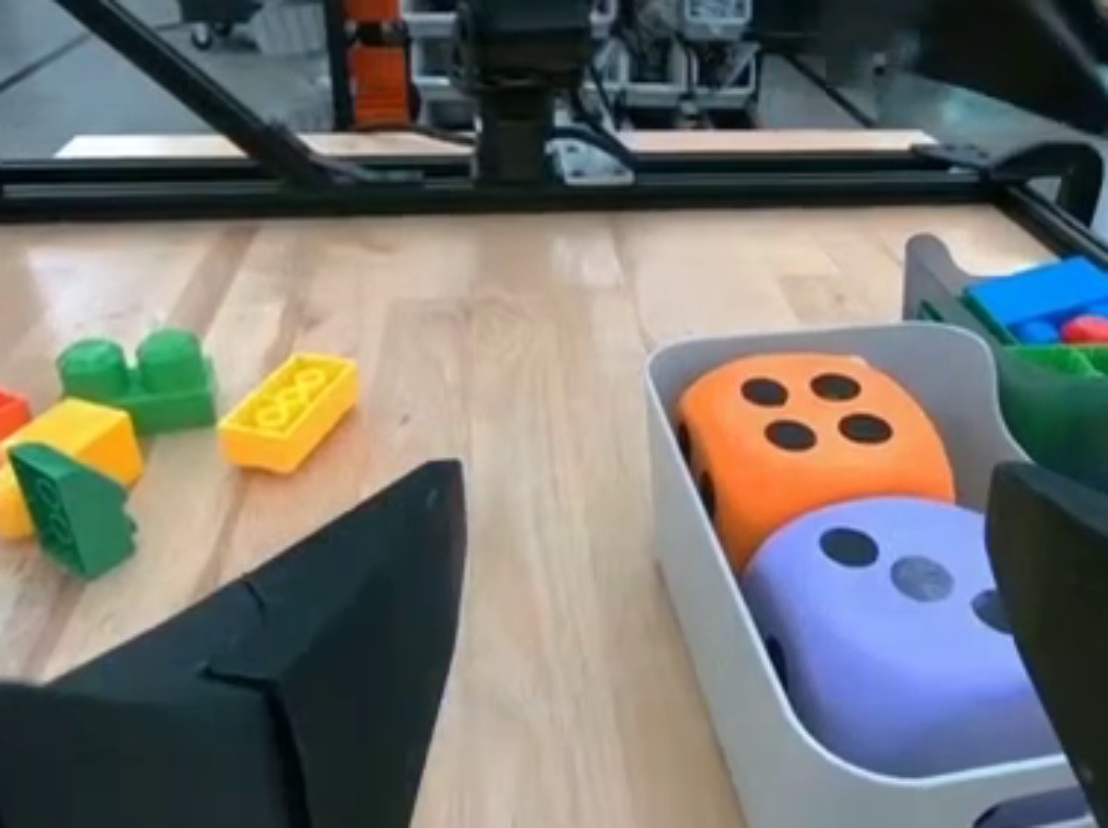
Someone behind the camera is looking at the green brick @ (72,494). Which way should they turn their head to see the purple die @ (868,588), right or left?
=> right
Imagine showing someone this image flipped left-to-right; which object would they see farther left, the purple die @ (868,588) or the green brick @ (72,494)?
=> the purple die
If you crop this photo from the top edge downward, is the orange die @ (803,433) the last of the two to be cut away, compared with the purple die @ (868,588)?
=> no
Were the photo reflected across its vertical midline, where would the orange die @ (803,433) end up, left or right?
=> left
